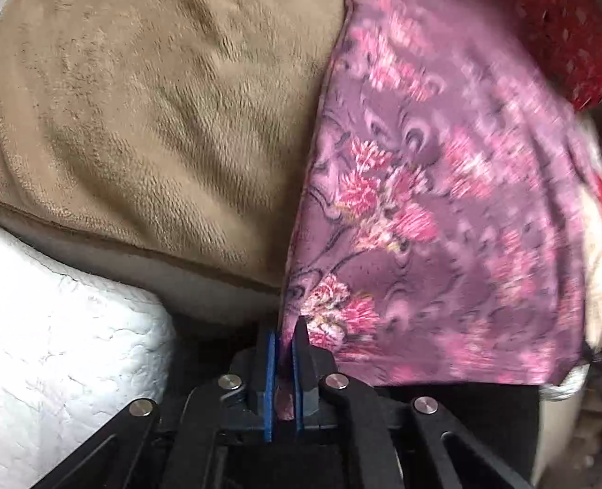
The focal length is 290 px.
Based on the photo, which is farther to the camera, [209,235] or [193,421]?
[209,235]

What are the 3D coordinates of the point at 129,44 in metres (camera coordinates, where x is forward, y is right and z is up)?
(0.116, -0.099, 0.119)

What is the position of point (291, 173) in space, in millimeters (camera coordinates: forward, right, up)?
(141, -5, 35)

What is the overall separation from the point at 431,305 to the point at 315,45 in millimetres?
160

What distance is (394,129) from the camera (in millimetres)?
134

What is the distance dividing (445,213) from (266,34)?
0.142 metres

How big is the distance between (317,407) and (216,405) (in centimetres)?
2.9

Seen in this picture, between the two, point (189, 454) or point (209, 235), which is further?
point (209, 235)

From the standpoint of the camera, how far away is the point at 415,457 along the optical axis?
0.058 m

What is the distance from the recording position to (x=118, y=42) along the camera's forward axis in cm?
11.4

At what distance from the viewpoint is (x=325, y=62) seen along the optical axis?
5.54 inches

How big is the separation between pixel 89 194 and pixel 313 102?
0.130 metres

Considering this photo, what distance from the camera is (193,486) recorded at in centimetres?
4.2

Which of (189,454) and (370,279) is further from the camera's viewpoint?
(370,279)

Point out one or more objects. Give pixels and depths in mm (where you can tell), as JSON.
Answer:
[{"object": "tan plush blanket", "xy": [146, 122], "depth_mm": 125}, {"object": "white quilted cover", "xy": [38, 319]}, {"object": "purple floral garment", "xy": [427, 206], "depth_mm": 139}]

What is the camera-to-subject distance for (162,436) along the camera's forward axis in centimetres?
5.8

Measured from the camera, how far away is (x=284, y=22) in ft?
0.442

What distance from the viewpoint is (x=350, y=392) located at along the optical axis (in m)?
0.075
